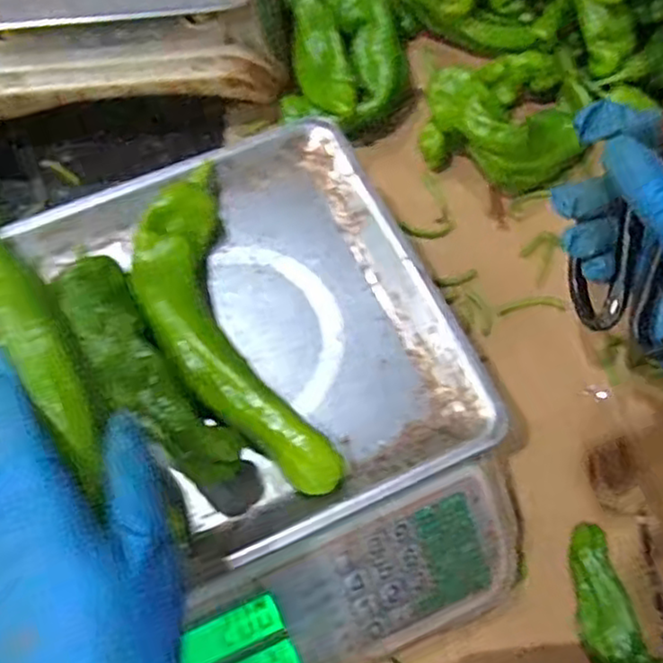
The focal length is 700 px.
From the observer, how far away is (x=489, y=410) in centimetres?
38.0

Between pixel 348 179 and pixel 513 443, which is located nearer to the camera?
pixel 348 179

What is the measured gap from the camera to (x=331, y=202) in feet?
1.464

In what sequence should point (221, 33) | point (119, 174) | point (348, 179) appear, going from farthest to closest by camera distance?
point (119, 174) → point (221, 33) → point (348, 179)

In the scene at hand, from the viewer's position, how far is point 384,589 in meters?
0.405

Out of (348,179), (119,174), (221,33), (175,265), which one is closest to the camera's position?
(175,265)

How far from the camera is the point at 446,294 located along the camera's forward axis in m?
0.546

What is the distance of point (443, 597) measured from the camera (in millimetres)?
417

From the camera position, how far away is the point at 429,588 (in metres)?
0.414

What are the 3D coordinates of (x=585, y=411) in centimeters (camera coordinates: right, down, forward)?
(18.3, 5.7, 50.7)

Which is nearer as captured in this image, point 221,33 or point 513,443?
point 513,443

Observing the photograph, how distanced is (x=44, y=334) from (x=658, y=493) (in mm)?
407

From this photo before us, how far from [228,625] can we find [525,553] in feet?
0.661

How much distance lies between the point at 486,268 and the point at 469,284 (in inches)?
0.83

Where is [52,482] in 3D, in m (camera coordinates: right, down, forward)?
(-0.105, 0.057, 0.265)

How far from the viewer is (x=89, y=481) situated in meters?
0.274

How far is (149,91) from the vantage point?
557 mm

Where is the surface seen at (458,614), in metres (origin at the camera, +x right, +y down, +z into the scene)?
(0.076, 0.170, 0.423)

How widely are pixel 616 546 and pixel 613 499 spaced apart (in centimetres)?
3.1

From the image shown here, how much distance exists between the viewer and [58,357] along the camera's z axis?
293mm

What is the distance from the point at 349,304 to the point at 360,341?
0.083ft
